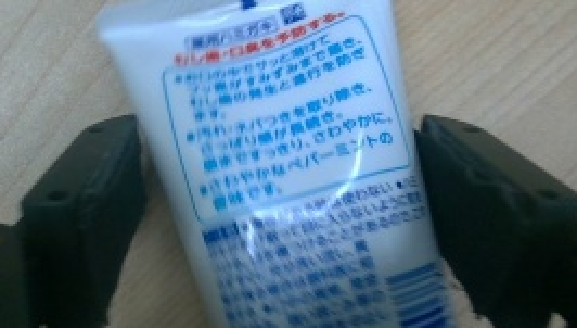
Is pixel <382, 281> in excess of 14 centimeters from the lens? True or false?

False.

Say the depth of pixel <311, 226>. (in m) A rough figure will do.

0.09 meters from the camera.

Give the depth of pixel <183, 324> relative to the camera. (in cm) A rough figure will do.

I'd estimate 11 centimeters.

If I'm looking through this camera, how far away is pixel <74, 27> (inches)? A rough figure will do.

4 inches or so.

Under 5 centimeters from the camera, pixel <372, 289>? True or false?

False.

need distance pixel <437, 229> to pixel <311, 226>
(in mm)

Around 23 millimeters, point to point.

